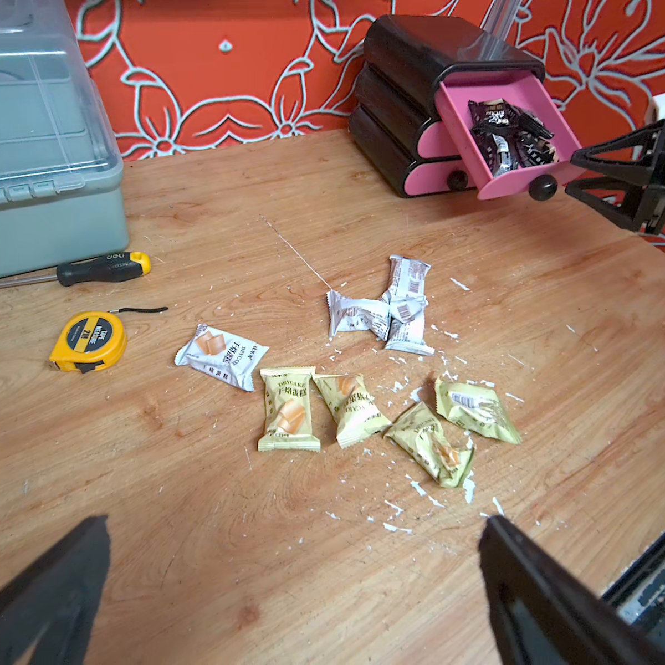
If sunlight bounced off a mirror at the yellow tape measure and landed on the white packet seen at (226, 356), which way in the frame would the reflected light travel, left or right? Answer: right
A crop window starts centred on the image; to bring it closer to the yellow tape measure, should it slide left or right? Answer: left
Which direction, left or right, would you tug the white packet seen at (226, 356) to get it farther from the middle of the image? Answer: left
